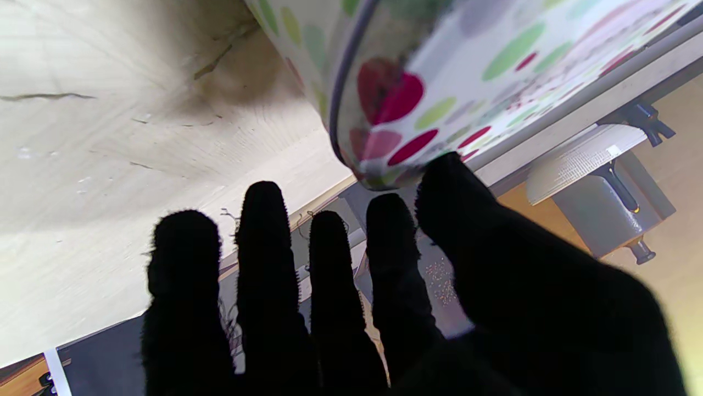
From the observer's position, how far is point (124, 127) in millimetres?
117

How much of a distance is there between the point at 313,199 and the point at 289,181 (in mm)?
137

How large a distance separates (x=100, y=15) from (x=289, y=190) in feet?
0.84

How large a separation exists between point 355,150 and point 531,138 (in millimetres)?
402

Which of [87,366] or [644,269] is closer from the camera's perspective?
[644,269]

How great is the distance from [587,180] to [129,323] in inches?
27.47

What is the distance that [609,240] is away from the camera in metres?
0.35

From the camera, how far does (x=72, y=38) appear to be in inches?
3.09

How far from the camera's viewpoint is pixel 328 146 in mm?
272

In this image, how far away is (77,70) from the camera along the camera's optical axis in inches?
3.42

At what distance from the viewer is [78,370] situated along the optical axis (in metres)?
0.45

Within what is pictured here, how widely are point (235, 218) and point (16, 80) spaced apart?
0.789 ft

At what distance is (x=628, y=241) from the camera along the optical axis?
344 millimetres

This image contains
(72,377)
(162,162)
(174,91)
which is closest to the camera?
(174,91)

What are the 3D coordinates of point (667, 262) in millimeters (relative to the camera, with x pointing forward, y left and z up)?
(334, -365, -74)

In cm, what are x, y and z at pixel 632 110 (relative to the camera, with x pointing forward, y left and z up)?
(35.9, -34.8, 10.6)

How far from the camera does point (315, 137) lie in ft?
0.77

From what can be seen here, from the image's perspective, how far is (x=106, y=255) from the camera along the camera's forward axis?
0.21 metres

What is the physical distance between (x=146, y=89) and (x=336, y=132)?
83 millimetres

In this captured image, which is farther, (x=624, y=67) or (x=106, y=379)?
(x=106, y=379)

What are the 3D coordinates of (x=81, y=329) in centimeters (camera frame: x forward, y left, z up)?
(35.7, 32.1, -15.9)

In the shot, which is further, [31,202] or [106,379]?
[106,379]

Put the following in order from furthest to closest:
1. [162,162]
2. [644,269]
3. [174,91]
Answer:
[644,269], [162,162], [174,91]
